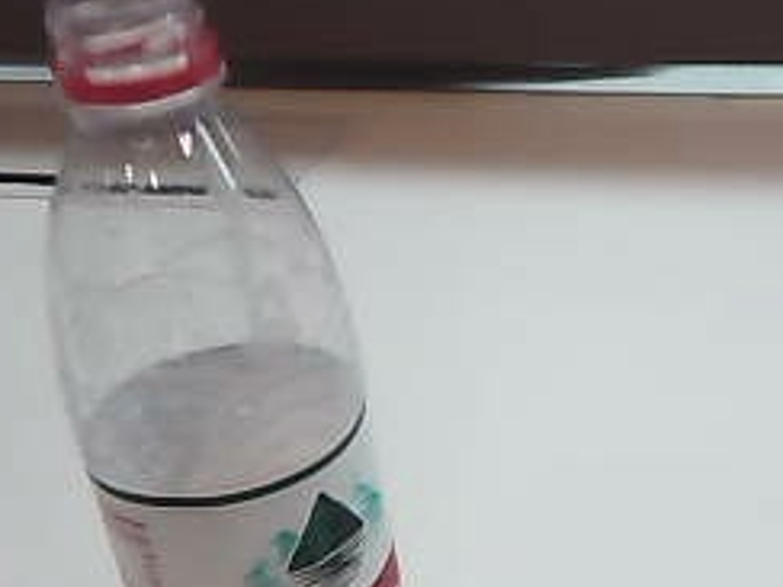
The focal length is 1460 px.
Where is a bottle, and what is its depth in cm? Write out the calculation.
Location: (210, 367)
Endpoints: (89, 465), (362, 397)
Size in pixels = √((362 - 89)² + (465 - 397)²) = 281 px
Actual size ≈ 5.9 cm
Distance from the camera = focal length × actual size / size in pixels = 1460 × 5.9 / 281 = 30.7 cm
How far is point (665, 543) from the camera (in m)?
0.474
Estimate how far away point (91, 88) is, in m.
0.273
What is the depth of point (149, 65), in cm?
27.2
